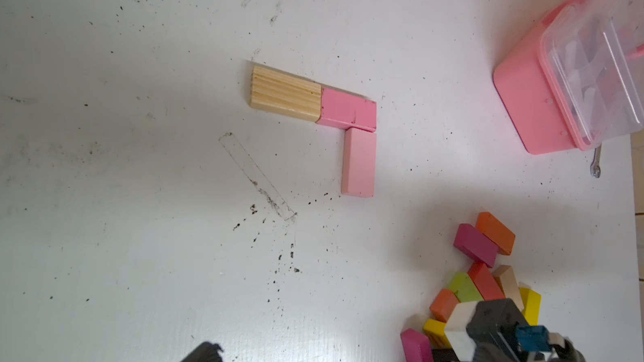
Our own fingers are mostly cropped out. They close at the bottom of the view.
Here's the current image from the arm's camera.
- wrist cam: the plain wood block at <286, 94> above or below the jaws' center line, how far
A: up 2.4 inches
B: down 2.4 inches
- A: up 2.4 inches
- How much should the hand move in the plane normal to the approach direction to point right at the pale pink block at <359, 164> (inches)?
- right 0.4 inches; up 0.1 inches
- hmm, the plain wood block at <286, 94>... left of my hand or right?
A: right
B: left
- B: left
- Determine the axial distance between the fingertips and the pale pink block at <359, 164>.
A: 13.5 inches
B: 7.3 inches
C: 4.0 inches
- B: 7.3 inches
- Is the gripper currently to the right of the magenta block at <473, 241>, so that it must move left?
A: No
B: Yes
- A: No
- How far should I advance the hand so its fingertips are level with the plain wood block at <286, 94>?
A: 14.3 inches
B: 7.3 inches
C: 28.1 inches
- B: 7.3 inches
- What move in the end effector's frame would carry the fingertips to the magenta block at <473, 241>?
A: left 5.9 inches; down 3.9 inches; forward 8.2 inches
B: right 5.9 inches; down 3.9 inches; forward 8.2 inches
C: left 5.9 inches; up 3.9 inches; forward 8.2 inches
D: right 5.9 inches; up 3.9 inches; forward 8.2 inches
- B: right 5.9 inches; down 3.9 inches; forward 8.2 inches
